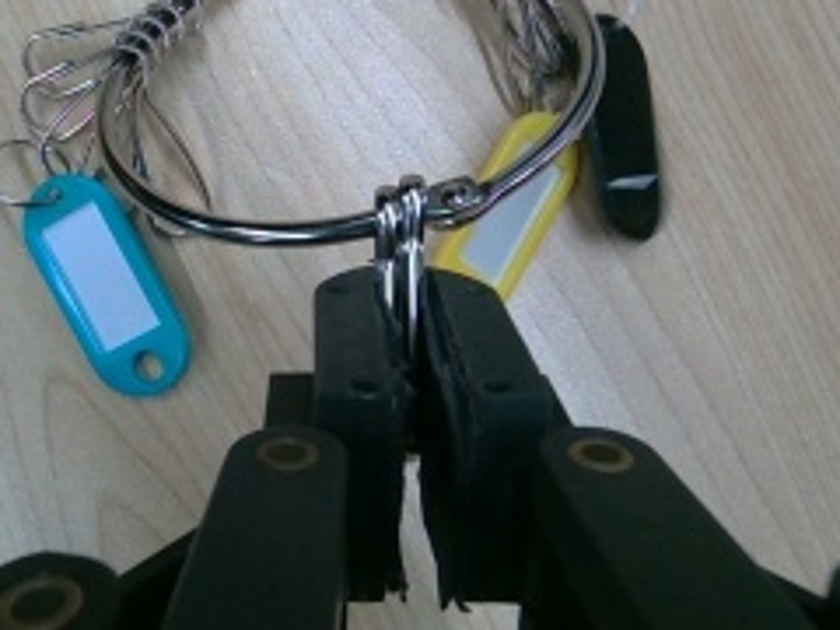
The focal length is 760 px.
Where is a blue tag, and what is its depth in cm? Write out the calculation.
Location: (85, 246)
Edges: (50, 180), (162, 389)
Span in pixels = √((162 - 50)² + (389 - 180)²) = 237 px
Actual span ≈ 4.6 cm
Distance = focal length · actual span / span in pixels = 760 · 4.6 / 237 = 14.8 cm
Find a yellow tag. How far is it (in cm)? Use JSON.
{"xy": [488, 250], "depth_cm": 14.9}
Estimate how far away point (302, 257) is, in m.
0.159
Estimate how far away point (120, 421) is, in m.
0.157
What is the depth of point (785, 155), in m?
0.162
